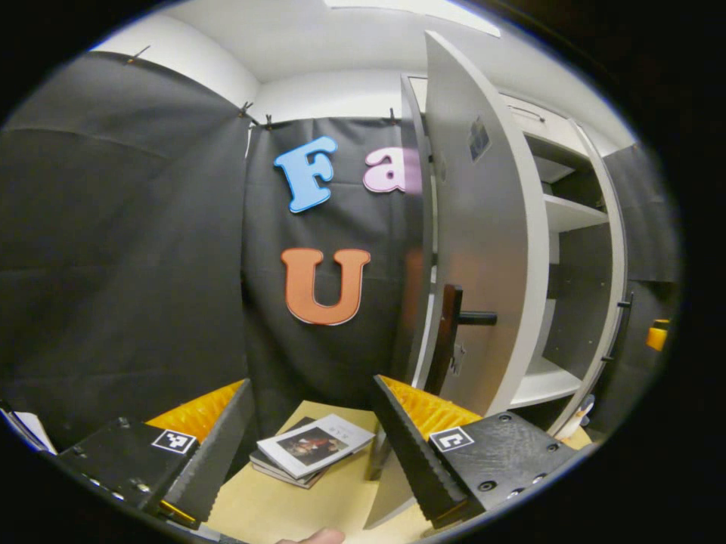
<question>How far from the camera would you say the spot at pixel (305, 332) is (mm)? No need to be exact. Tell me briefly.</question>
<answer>From the lens, the spot at pixel (305, 332) is about 870 mm away.</answer>
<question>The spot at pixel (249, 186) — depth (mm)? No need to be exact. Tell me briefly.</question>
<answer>The z-distance from the camera to the spot at pixel (249, 186) is 800 mm.</answer>
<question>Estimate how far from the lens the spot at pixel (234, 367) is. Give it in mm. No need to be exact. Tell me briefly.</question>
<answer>The spot at pixel (234, 367) has a depth from the camera of 717 mm.</answer>
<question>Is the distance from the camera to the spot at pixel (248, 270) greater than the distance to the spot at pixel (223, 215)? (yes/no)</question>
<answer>Yes.</answer>
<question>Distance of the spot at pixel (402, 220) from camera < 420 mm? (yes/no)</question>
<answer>No.</answer>
